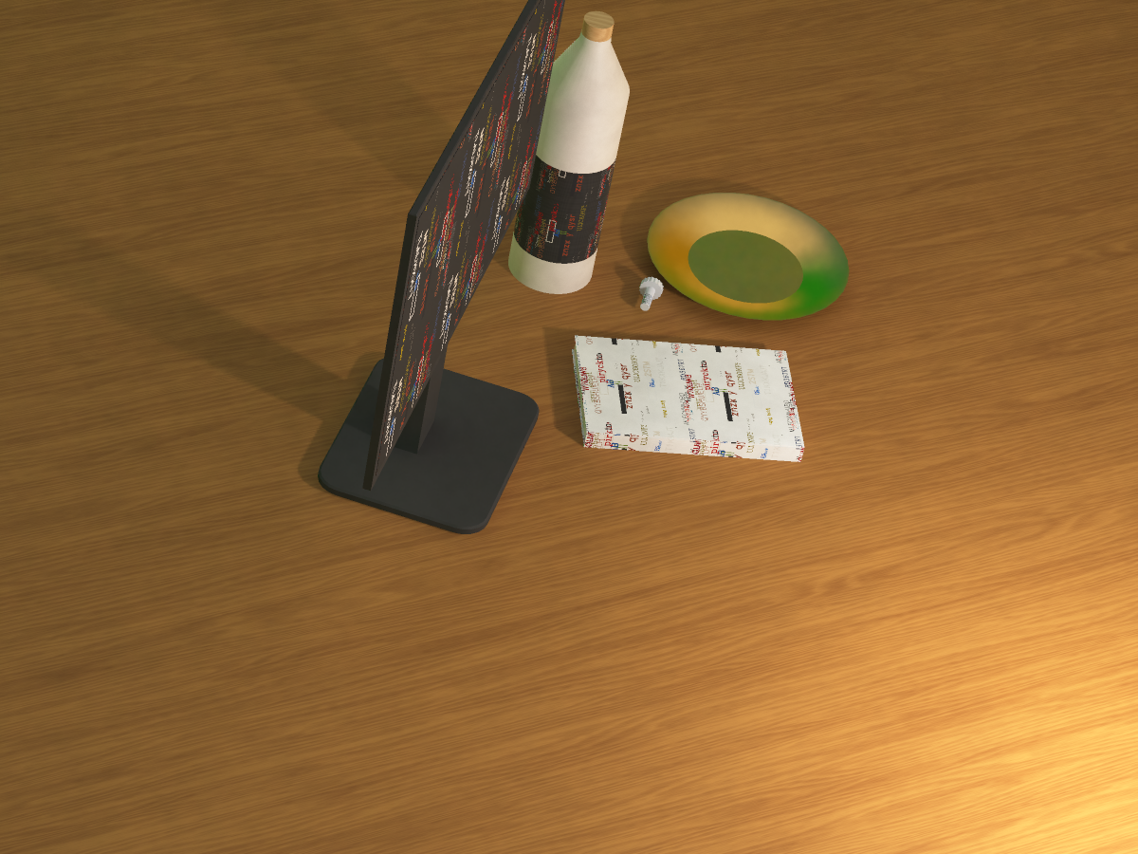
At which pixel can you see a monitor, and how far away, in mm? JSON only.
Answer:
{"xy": [434, 287], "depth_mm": 3375}

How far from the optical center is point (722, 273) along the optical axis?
3.939 m

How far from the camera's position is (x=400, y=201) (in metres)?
3.952

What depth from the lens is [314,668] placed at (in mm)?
3401

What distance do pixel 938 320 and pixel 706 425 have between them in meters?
0.352

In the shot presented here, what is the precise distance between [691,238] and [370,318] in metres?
0.385

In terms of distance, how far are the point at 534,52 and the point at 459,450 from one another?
15.70 inches

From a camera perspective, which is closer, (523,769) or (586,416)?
(523,769)

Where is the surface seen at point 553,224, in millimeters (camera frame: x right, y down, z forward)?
(-16, -205, 3817)

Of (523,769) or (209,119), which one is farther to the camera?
(209,119)

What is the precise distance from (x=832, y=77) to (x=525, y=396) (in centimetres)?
72.8

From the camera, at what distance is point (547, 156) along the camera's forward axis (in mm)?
3773

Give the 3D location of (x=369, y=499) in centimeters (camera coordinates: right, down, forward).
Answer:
(-18.9, 6.9, 357.4)

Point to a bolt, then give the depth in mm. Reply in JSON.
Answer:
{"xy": [650, 291], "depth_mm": 3874}

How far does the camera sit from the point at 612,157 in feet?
12.424

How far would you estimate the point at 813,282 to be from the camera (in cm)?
394.5

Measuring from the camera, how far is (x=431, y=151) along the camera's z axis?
4.028 meters

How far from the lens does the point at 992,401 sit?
3853 mm

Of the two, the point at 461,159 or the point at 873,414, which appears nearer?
the point at 461,159
